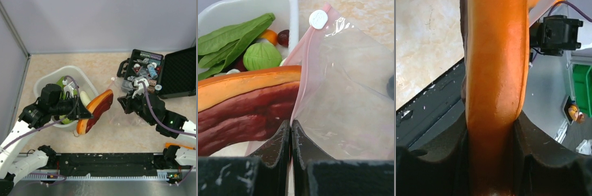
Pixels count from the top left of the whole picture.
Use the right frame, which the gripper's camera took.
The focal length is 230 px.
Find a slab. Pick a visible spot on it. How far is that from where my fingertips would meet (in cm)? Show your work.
Where the fingertips would meet: pixel (493, 108), depth ~ 14.9 cm
Slab: pixel (495, 47), depth ~ 10.0 cm
Forward = object depth - fingertip depth = 10.0 - 14.9 = -4.9 cm
Right of the fingertips ~ 0.1 cm
Down from the fingertips ~ -3.3 cm
Distance = sqrt(forward**2 + right**2 + down**2) = sqrt((-4.9)**2 + 0.1**2 + (-3.3)**2) = 5.9 cm
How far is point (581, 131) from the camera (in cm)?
376.7
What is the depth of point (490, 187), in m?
0.107
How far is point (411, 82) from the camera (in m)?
0.375
